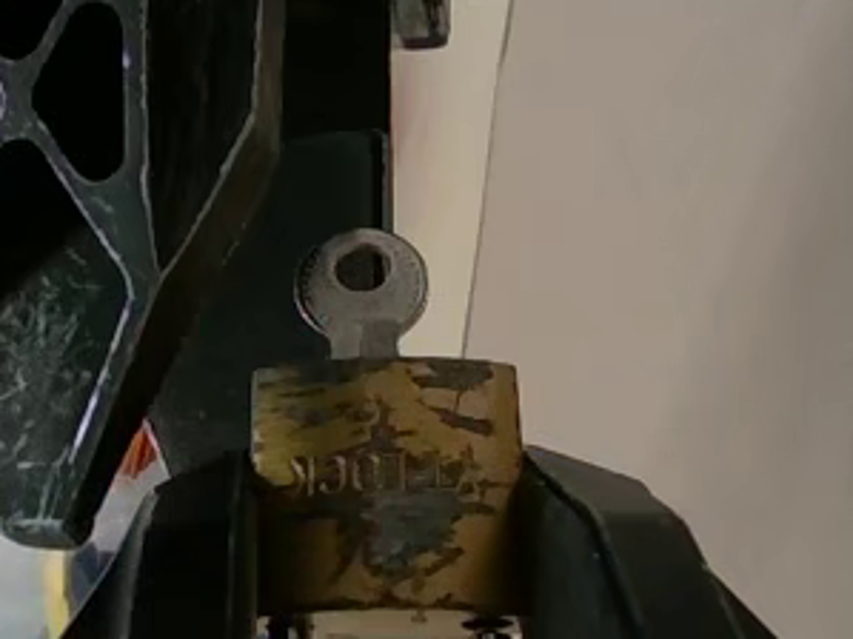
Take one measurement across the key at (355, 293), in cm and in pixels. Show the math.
Real size ≈ 1.2 cm
Edges: (298, 293), (426, 293)
Size in the image = 426 - 298 = 128 px
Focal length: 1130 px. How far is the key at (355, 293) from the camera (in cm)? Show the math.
Depth = focal length × real size / size in the image = 1130 × 1.2 / 128 = 10.6 cm
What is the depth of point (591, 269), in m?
0.318
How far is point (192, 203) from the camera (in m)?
0.072
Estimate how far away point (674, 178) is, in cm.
29.1
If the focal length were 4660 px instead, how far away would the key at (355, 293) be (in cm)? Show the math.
Depth = focal length × real size / size in the image = 4660 × 1.2 / 128 = 43.7 cm
